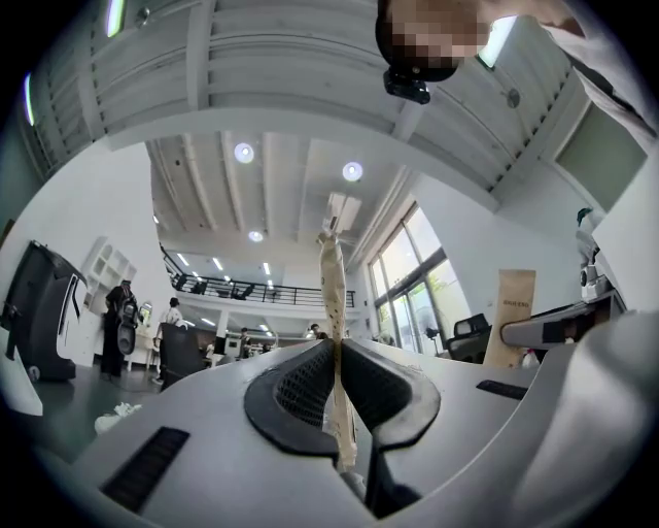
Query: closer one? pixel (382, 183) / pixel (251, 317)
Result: pixel (382, 183)
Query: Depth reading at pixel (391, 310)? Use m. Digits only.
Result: 4.65
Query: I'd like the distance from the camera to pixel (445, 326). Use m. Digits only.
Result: 2.79
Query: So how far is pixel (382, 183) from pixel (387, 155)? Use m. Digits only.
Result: 4.21
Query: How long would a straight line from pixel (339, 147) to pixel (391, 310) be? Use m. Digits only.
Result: 5.21
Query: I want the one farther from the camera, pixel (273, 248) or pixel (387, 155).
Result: pixel (273, 248)
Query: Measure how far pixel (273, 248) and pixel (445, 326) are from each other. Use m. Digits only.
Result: 7.00
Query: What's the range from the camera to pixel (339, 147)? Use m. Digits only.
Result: 3.99
